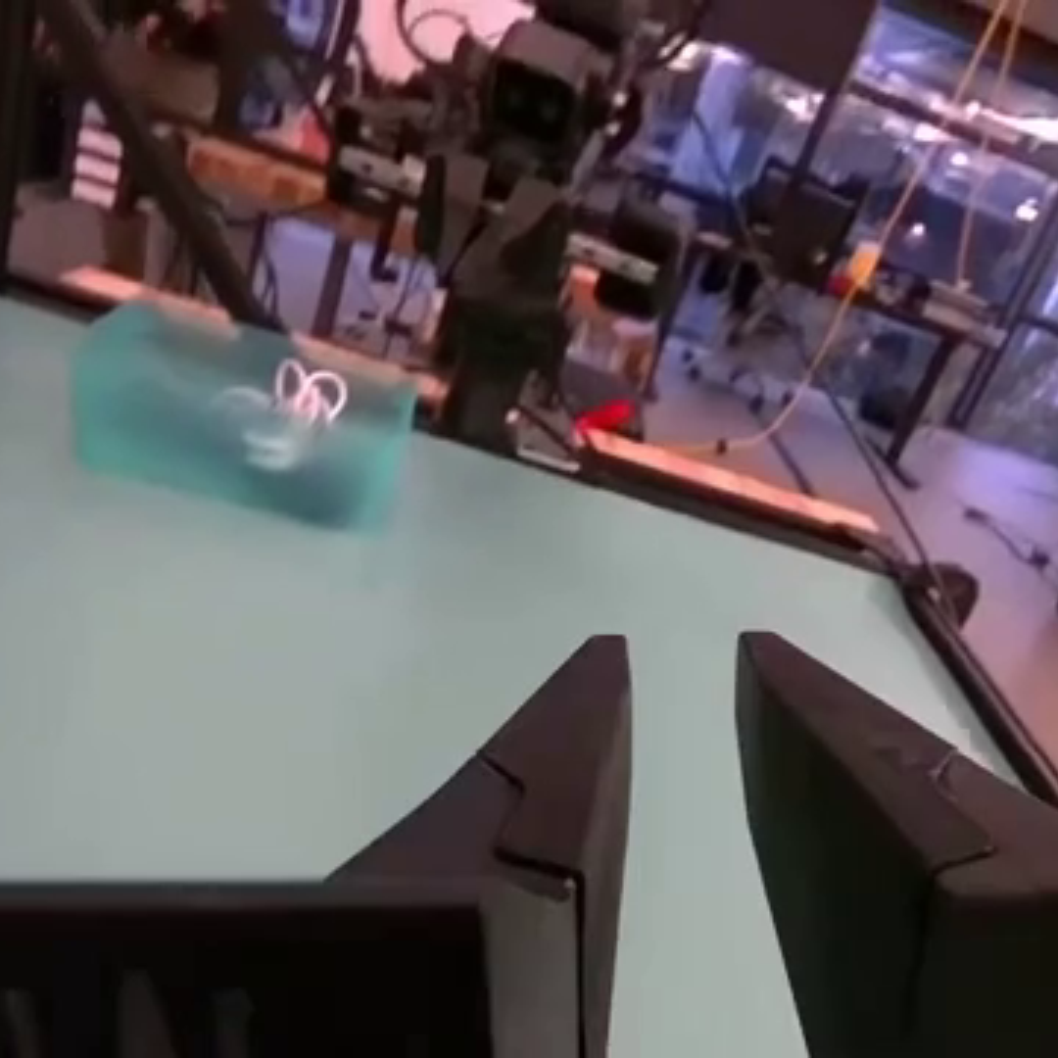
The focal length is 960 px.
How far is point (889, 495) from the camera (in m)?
3.913
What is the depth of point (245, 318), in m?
0.666
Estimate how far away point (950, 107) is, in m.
4.151
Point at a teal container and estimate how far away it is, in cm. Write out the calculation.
Pixel: (177, 371)
Edges: (75, 376), (401, 454)
Apparent size = √((401 - 75)² + (454 - 376)²) = 335 px
True size ≈ 17.4 cm
Depth = focal length × true size / apparent size = 960 × 17.4 / 335 = 49.9 cm
